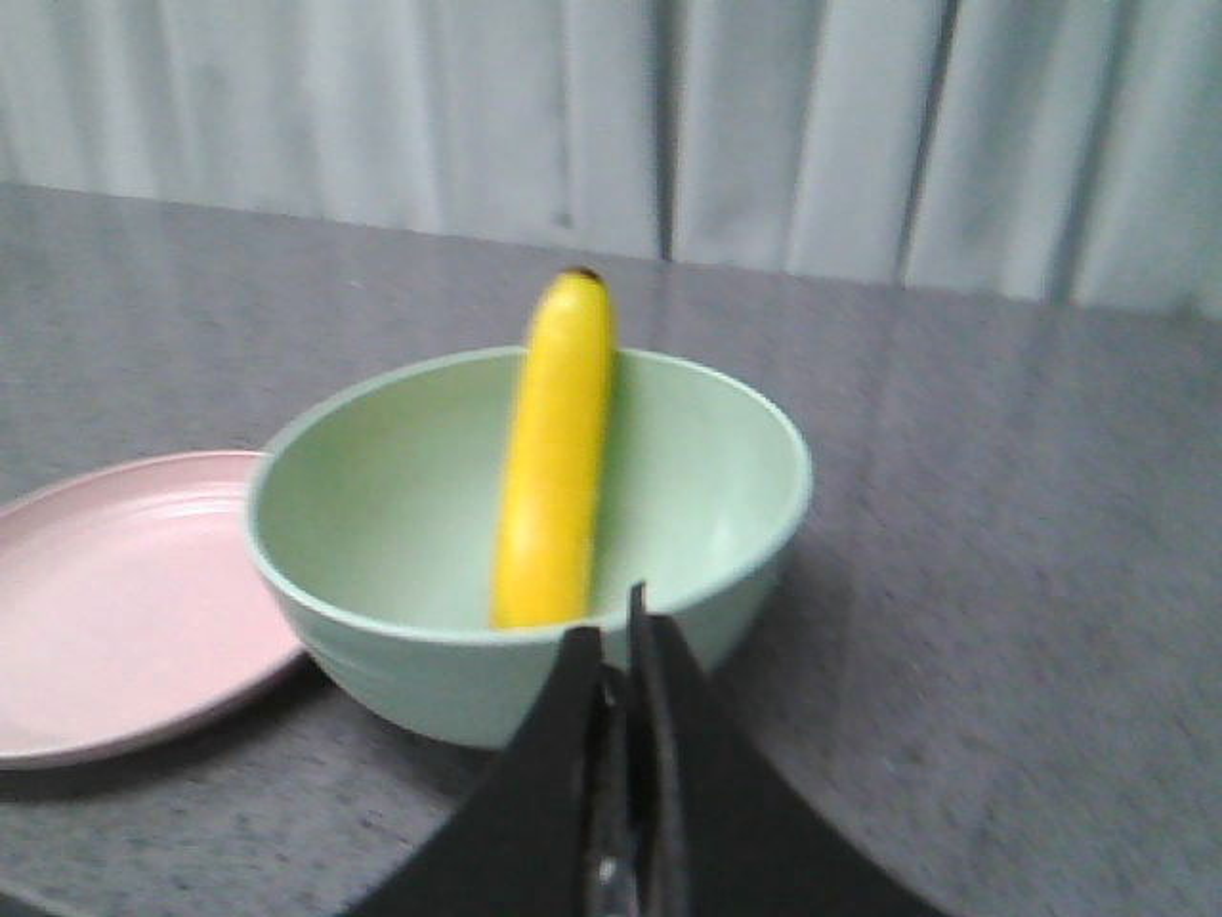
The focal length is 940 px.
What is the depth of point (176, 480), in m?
0.482
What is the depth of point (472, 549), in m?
0.418
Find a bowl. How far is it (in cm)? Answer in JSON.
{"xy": [375, 491], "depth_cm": 39.4}
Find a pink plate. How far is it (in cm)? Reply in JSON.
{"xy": [142, 625], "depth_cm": 40.8}
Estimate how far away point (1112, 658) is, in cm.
38.5
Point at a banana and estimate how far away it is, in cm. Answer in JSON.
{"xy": [558, 434], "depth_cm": 37.4}
